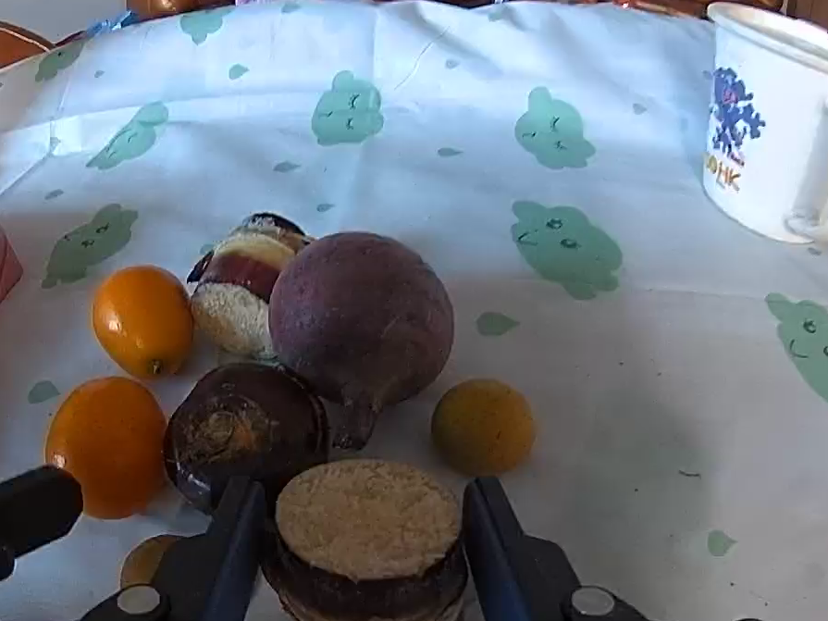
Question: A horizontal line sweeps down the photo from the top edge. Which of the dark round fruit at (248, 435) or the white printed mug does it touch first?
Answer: the white printed mug

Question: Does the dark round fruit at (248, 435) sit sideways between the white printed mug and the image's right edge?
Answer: no

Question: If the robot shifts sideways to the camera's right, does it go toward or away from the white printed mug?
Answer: toward

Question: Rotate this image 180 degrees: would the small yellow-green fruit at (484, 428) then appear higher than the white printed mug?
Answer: yes

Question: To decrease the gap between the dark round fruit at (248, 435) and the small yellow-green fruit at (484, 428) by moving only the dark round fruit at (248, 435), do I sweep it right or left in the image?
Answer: right

